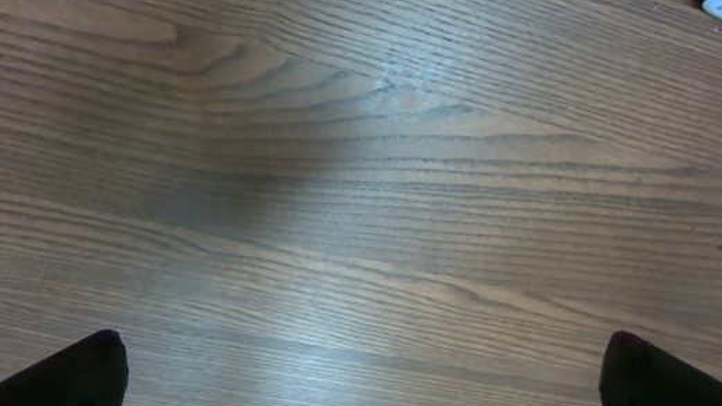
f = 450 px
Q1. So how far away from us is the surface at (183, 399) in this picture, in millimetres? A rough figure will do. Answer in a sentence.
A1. The z-distance from the camera to the surface at (183, 399) is 332 millimetres.

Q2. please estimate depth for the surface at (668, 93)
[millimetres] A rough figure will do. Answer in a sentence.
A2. The surface at (668, 93) sits 307 millimetres from the camera.

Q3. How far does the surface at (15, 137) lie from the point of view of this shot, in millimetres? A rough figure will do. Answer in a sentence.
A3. Judging by eye, the surface at (15, 137) is 266 millimetres from the camera.

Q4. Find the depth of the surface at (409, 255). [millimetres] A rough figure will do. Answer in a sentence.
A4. Measured from the camera, the surface at (409, 255) is 319 millimetres away.

